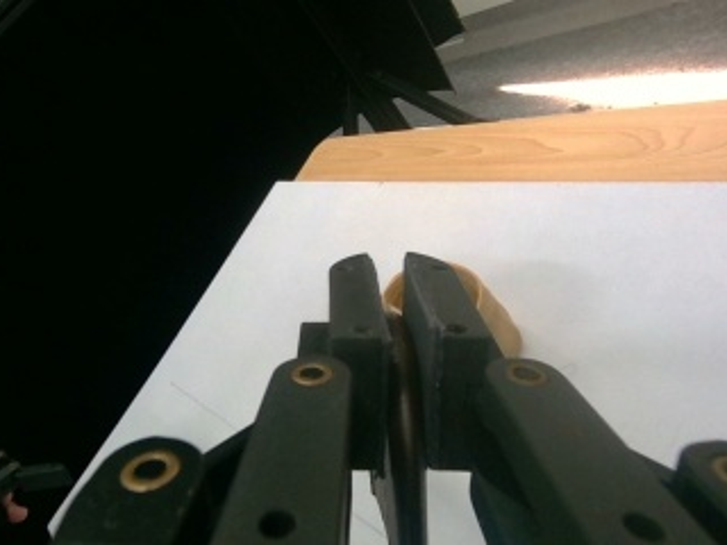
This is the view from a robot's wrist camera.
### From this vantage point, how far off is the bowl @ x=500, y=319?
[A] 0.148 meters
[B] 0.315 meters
[B]

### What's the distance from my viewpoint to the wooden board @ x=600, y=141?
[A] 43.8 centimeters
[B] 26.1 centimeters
[A]

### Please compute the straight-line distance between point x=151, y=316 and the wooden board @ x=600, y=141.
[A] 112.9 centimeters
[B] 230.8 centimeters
[A]

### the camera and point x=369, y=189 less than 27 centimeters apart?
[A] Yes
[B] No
[B]

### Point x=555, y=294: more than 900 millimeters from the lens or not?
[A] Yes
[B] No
[B]

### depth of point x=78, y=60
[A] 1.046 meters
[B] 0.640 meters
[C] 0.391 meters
[A]

